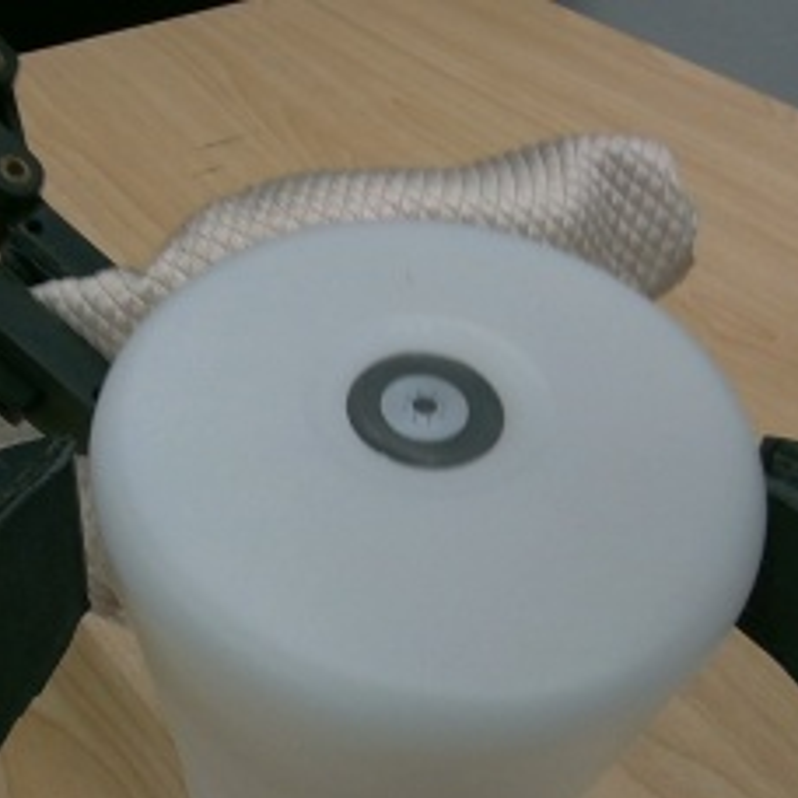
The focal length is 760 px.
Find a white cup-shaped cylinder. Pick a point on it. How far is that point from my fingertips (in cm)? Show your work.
Where the fingertips would meet: pixel (404, 478), depth ≈ 11.2 cm
White cup-shaped cylinder: pixel (432, 481), depth ≈ 6.5 cm
Ahead = object depth - fingertip depth = 6.5 - 11.2 = -4.7 cm
Right of the fingertips ≈ -0.1 cm
Down from the fingertips ≈ -0.3 cm
Straight-line distance = sqrt(ahead^2 + right^2 + down^2) = sqrt((-4.7)^2 + (-0.1)^2 + (-0.3)^2) = 4.7 cm
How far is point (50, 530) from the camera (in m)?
0.079
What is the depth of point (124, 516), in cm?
6.4
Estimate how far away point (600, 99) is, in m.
0.411
